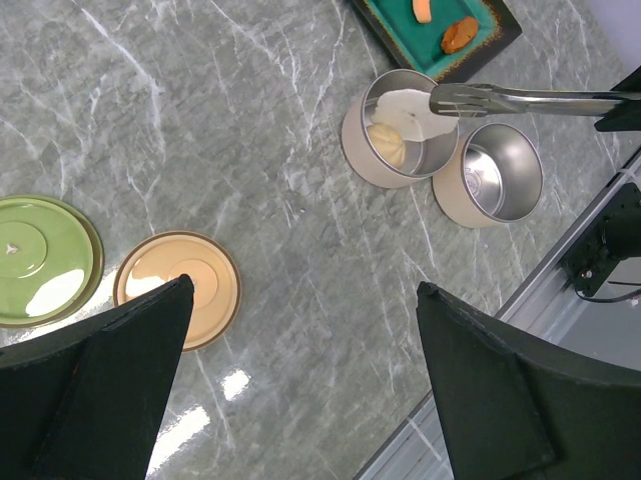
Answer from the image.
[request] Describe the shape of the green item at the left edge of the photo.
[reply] The green item is round.
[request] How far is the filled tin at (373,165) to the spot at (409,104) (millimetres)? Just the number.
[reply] 69
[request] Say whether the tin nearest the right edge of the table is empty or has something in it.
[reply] The tin nearest the right edge is empty.
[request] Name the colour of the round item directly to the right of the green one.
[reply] Peach or light orange
